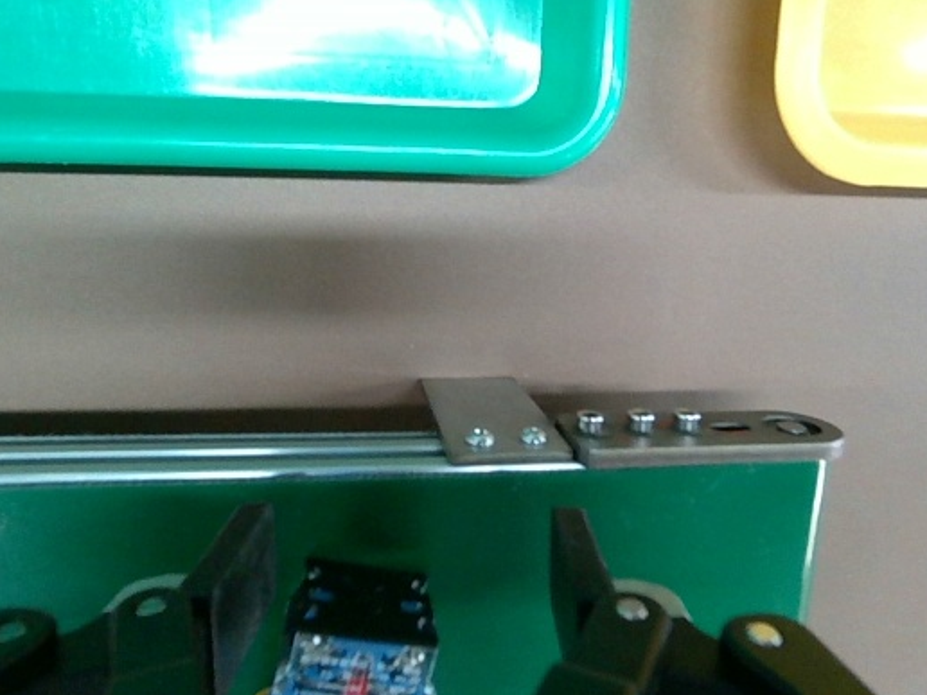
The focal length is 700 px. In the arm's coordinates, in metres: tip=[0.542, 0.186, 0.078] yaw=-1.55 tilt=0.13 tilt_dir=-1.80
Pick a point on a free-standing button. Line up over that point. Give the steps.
Free-standing button: pixel (354, 645)
Where the gripper would land: (412, 510)
Gap right in the picture ≈ -0.015 m
Gap up in the picture ≈ -0.019 m
Picture right, in the arm's axes = (cos(yaw), sin(yaw)) = (cos(-1.55), sin(-1.55)) = (0.021, -1.000)
Picture up, in the arm's axes = (-sin(yaw), cos(yaw)) = (1.000, 0.021)
Move = gap right * picture right + gap up * picture up = -0.015 * (0.021, -1.000) + (-0.019) * (1.000, 0.021) = (-0.019, 0.015) m
Target = tip + move = (0.542, 0.186) + (-0.019, 0.015) = (0.523, 0.201) m
Distance to move = sqrt((-0.019)^2 + 0.015^2) = 0.024 m
Lined up before moving (within 0.02 m)? 0.024 >= 0.02, so no
